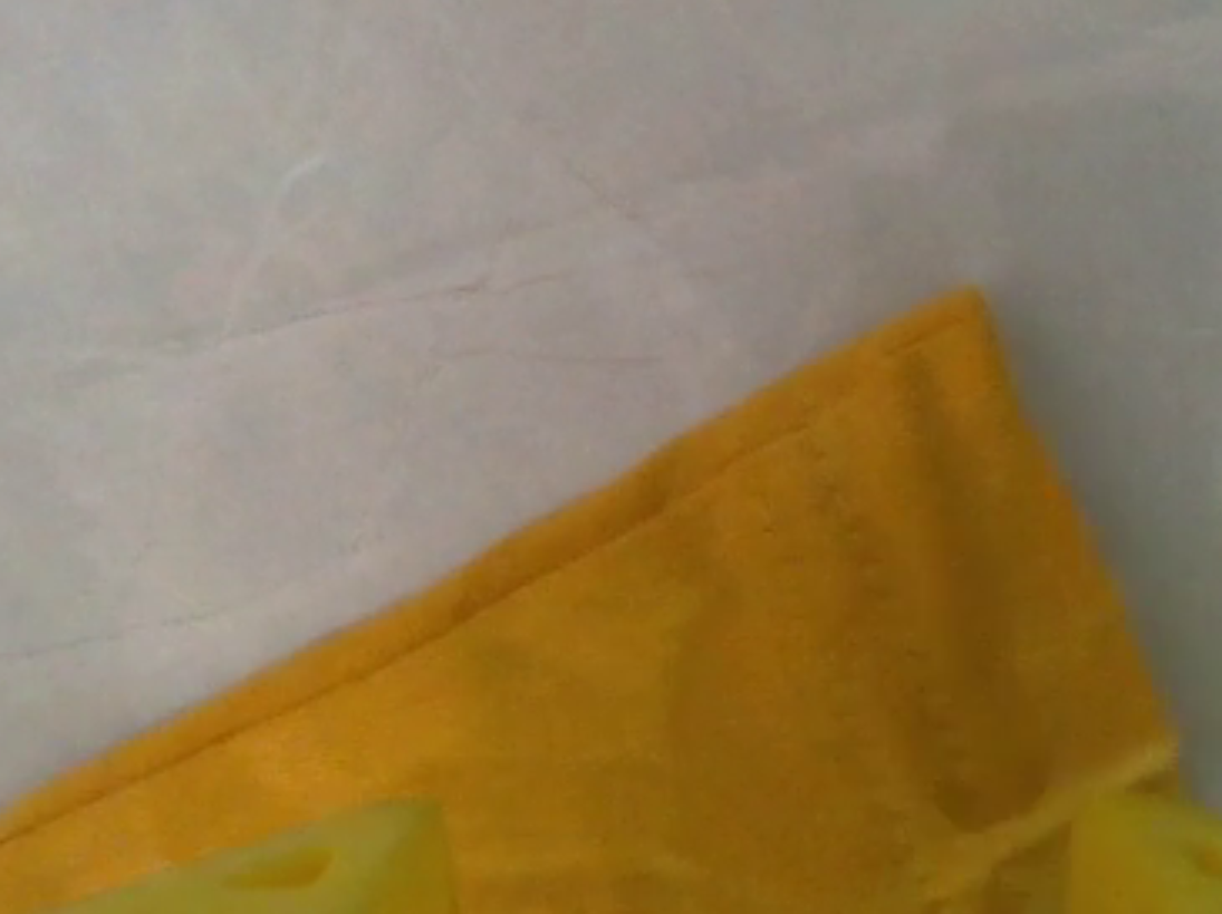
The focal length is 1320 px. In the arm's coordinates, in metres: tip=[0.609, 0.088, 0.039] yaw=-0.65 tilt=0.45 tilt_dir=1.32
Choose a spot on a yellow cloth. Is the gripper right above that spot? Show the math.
Yellow cloth: pixel (754, 724)
Going straight down, the gripper lands at: (790, 787)
Offset right in the picture ≈ -0.004 m
Offset up in the picture ≈ 0.005 m
Picture right, in the arm's axes = (cos(yaw), sin(yaw)) = (cos(-0.65), sin(-0.65)) = (0.796, -0.605)
Picture up, in the arm's axes = (-sin(yaw), cos(yaw)) = (0.605, 0.796)
Move = offset right × picture right + offset up × picture up = -0.004 × (0.796, -0.605) + 0.005 × (0.605, 0.796) = (0.000, 0.006) m
New position = tip + move = (0.609, 0.088) + (0.000, 0.006) = (0.609, 0.094) m
Distance to move = √(0.000² + 0.006²) = 0.006 m
Lined up (within 0.02 m)? 0.006 < 0.02, so yes
